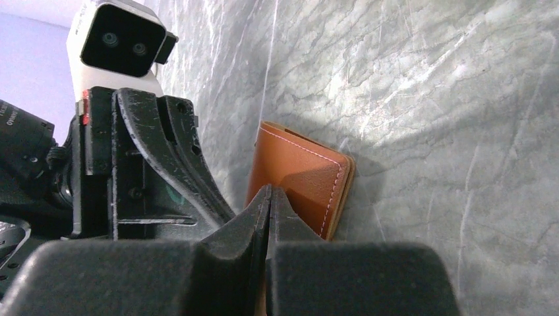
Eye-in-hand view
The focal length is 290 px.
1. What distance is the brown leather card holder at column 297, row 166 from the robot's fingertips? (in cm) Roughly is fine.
From the end effector fingertips to the brown leather card holder at column 297, row 166 it is 2 centimeters.
